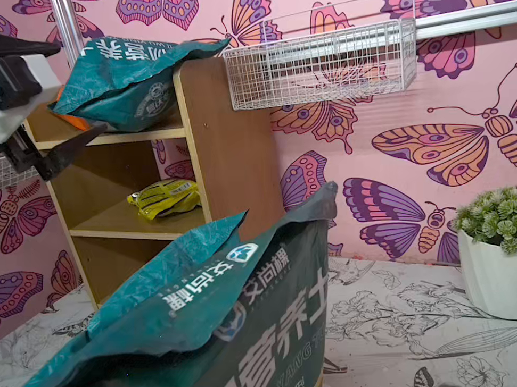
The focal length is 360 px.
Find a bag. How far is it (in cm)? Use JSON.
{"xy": [120, 88], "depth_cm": 42.5}
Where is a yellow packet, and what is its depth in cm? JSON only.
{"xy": [169, 196], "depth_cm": 60.9}
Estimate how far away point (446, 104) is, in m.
0.626
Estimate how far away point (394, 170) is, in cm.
69.9
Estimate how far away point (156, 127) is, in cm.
51.3
